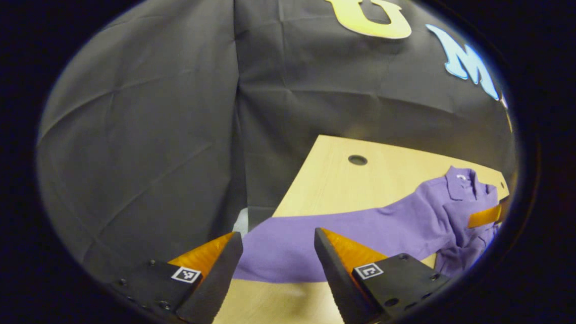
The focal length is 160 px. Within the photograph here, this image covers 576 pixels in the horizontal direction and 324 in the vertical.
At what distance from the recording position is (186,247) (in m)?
0.562

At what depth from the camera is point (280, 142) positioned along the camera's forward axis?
82.4 cm

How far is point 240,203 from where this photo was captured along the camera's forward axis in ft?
3.288

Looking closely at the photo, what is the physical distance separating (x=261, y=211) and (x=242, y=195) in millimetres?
207

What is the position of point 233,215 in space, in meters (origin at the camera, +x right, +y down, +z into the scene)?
(-0.342, 0.395, 0.944)

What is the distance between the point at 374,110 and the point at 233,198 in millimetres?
908

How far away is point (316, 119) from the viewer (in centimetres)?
68.6

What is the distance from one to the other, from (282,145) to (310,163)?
1.306 feet

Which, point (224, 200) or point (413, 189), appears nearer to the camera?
point (413, 189)

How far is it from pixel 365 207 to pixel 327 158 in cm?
22.9

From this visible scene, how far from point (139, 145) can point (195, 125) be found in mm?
271

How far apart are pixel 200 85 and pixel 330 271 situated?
777 mm

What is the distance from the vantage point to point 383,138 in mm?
581

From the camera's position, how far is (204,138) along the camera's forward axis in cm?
64.6

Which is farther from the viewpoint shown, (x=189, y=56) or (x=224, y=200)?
(x=224, y=200)

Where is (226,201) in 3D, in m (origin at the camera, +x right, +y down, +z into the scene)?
(-0.348, 0.255, 0.850)

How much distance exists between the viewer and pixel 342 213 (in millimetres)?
278

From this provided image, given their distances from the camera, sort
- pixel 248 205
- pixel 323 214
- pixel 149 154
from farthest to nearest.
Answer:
pixel 248 205 > pixel 149 154 > pixel 323 214

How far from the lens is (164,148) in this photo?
0.469 metres

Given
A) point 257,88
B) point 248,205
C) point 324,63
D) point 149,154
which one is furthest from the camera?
point 248,205

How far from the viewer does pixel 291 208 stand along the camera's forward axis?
30.0 centimetres

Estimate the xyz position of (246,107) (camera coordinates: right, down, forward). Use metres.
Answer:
(-0.217, -0.332, 0.795)

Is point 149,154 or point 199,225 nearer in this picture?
point 149,154
